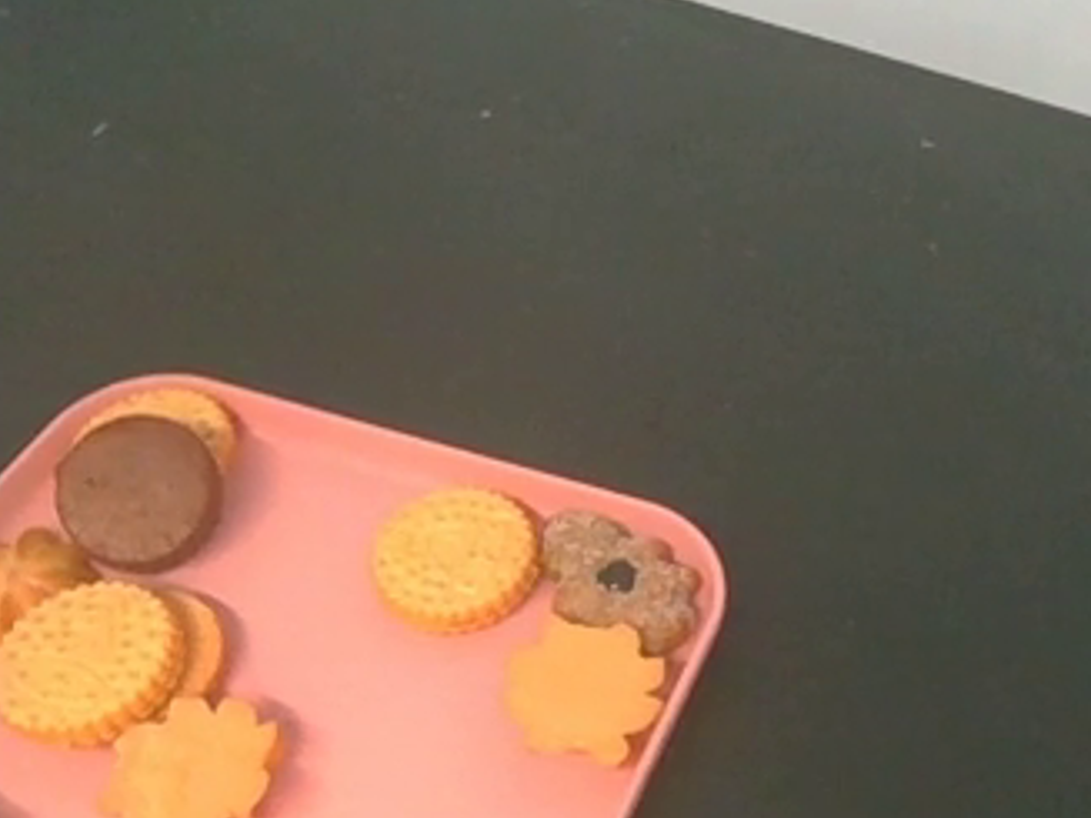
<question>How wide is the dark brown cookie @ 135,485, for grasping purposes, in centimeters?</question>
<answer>4.6 centimeters</answer>
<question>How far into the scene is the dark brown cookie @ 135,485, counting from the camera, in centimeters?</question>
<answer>Roughly 40.5 centimeters from the viewpoint.</answer>
